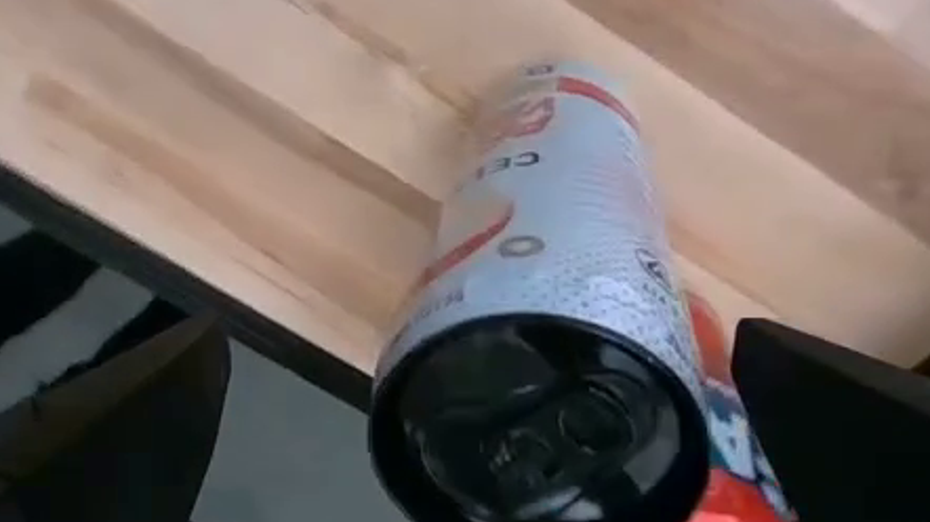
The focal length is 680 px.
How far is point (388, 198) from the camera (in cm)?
26.7
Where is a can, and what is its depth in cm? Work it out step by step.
Position in the image: (539, 415)
Opposite edges: (396, 334), (680, 303)
Apparent size = sqrt((680 - 396)^2 + (334 - 303)^2) = 286 px
True size ≈ 4.7 cm
Distance from the camera = focal length * true size / apparent size = 680 * 4.7 / 286 = 11.2 cm
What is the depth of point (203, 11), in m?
0.245
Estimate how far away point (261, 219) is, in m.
0.282
